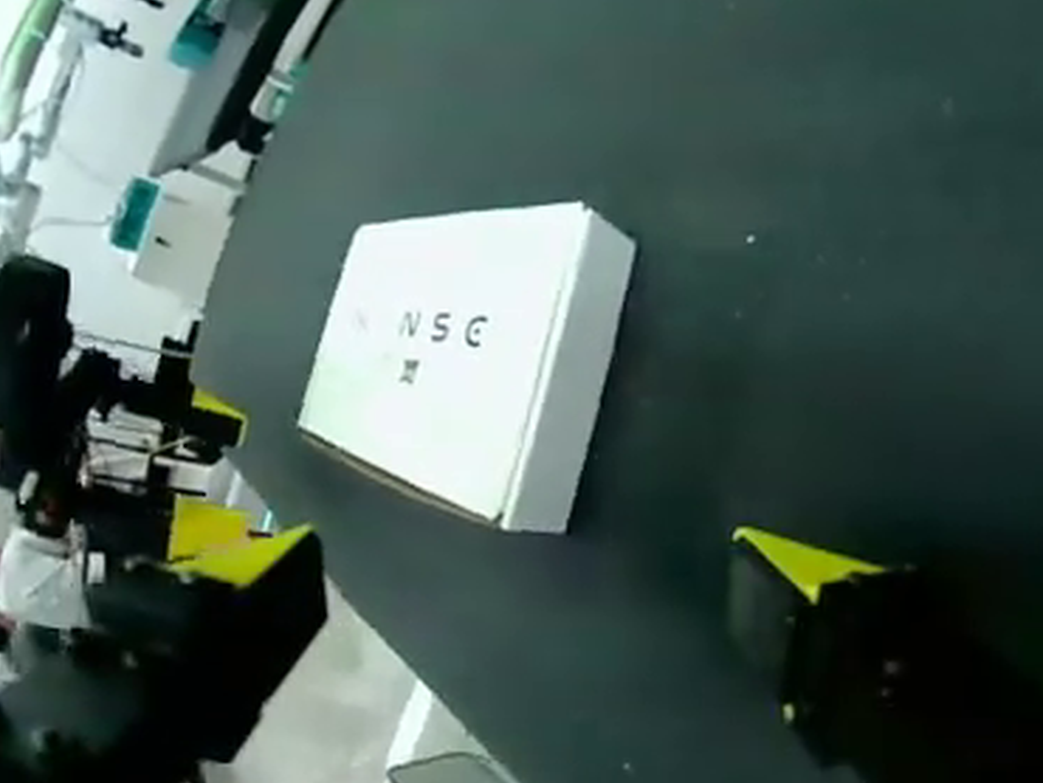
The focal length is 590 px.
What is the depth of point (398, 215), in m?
0.450
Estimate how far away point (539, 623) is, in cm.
25.5
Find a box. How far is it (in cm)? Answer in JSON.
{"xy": [466, 356], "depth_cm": 28.6}
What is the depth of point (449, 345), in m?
0.297
